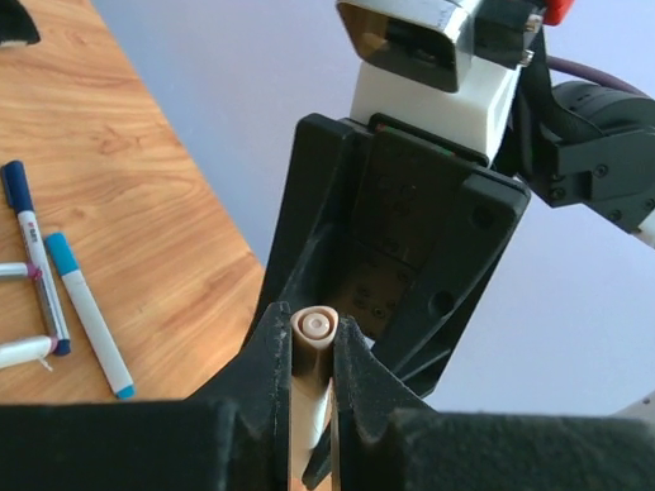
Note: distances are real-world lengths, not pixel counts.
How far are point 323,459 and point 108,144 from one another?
0.40 m

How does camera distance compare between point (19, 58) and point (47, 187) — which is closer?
point (47, 187)

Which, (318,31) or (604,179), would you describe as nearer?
(604,179)

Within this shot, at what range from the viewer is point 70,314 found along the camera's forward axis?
1.043 ft

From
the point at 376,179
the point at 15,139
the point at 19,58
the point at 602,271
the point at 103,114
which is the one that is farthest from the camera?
the point at 602,271

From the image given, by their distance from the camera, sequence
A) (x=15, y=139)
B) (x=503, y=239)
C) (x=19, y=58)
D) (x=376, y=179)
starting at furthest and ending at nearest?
(x=19, y=58) → (x=15, y=139) → (x=376, y=179) → (x=503, y=239)

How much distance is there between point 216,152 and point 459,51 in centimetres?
57.3

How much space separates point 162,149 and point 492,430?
23.05 inches

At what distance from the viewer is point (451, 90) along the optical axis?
169mm

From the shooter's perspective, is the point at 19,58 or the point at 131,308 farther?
the point at 19,58

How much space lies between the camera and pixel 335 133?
179mm

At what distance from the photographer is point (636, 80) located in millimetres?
600

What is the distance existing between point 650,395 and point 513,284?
297 mm

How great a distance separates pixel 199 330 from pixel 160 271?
0.06m

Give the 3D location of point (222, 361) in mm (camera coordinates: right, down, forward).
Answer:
(-97, 106, 449)

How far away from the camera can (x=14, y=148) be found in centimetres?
35.2

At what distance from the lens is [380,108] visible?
19.2 centimetres

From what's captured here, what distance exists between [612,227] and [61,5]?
70.1 centimetres

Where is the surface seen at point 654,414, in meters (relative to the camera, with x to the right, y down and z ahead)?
(0.250, 0.129, 0.376)

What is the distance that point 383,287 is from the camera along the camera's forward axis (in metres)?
0.21

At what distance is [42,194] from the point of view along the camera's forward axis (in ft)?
1.16

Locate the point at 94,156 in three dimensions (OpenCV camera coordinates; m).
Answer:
(-0.209, -0.080, 0.440)

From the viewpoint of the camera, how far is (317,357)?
12.0cm
